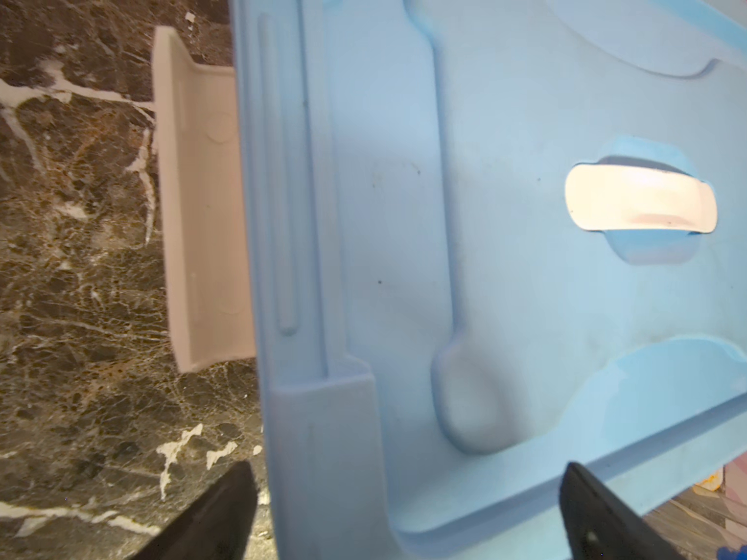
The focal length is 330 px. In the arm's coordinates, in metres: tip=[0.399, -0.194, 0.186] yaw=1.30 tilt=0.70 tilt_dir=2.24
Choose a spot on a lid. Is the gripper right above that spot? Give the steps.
Lid: pixel (483, 343)
Going straight down, the gripper lands at: (393, 475)
Error right in the image ~ 0.035 m
Error up in the image ~ 0.036 m
Image right, in the arm's axes = (cos(yaw), sin(yaw)) = (cos(1.30), sin(1.30)) = (0.267, 0.964)
Image up, in the arm's axes = (-sin(yaw), cos(yaw)) = (-0.964, 0.267)
Move = error right * image right + error up * image up = 0.035 * (0.267, 0.964) + 0.036 * (-0.964, 0.267) = (-0.025, 0.043) m
Target = tip + move = (0.399, -0.194) + (-0.025, 0.043) = (0.374, -0.151) m
Length of the move = sqrt((-0.025)**2 + 0.043**2) = 0.050 m
Lined up (within 0.02 m)? 0.050 >= 0.02, so no
